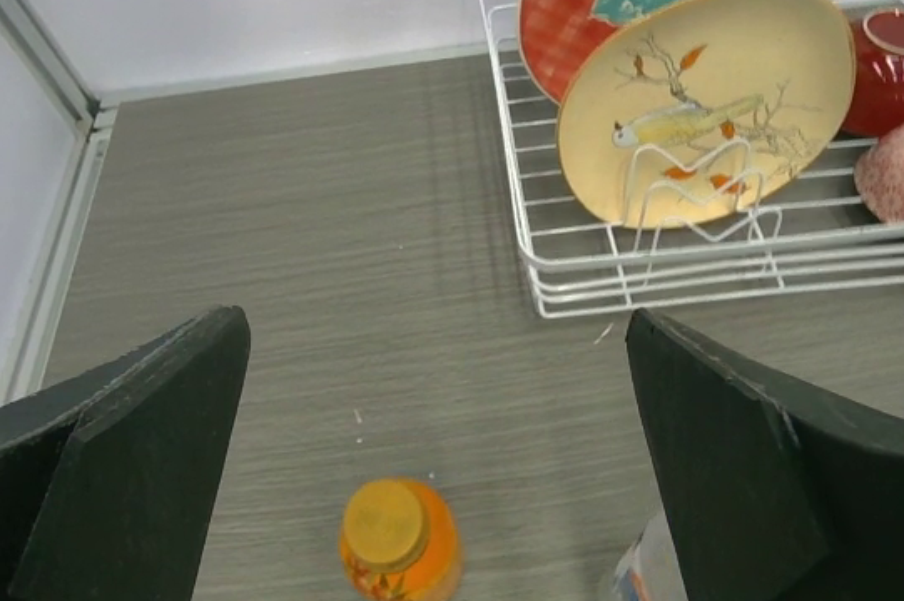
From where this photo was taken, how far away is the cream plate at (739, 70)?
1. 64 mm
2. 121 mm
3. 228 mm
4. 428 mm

4. 428 mm

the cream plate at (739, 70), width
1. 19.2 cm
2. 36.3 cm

1. 19.2 cm

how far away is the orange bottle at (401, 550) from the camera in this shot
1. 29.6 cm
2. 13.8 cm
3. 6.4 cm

1. 29.6 cm

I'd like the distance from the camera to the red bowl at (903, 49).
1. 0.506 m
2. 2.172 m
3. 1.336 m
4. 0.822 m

1. 0.506 m

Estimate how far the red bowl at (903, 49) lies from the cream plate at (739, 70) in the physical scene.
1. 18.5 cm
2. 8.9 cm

1. 18.5 cm

